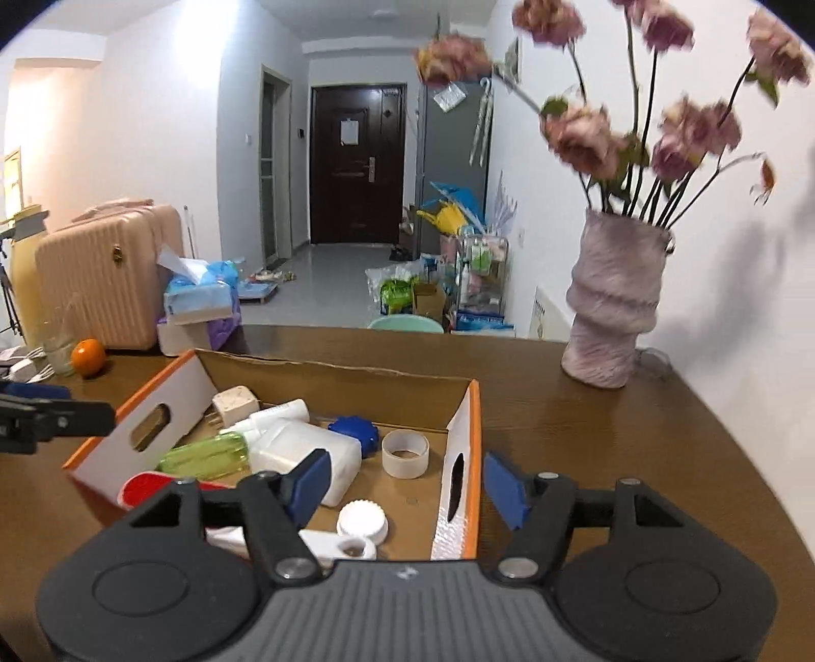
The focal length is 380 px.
**What does the tape roll at (x=406, y=452) measure across? Round it. Answer in a sentence.**
I'd estimate 4 centimetres.

**The white cap at (x=363, y=520) — depth? Round it. Tell me briefly.**
Close to 28 centimetres.

**How far is the tape roll at (x=406, y=452) from where the picture was taken? Round it. Answer in a sentence.**
It's roughly 36 centimetres from the lens.

**Can you estimate how far the tape roll at (x=406, y=452) is from the white cap at (x=363, y=520)? Round it. Answer in a sentence.**
They're about 9 centimetres apart.

